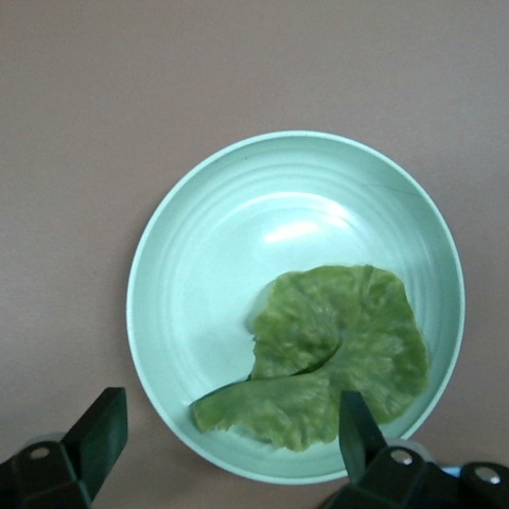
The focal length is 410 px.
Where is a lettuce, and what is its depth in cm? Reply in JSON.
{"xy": [336, 329], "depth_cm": 25.0}
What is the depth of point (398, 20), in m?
0.29
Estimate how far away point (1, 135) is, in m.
0.23
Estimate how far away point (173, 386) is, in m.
0.23
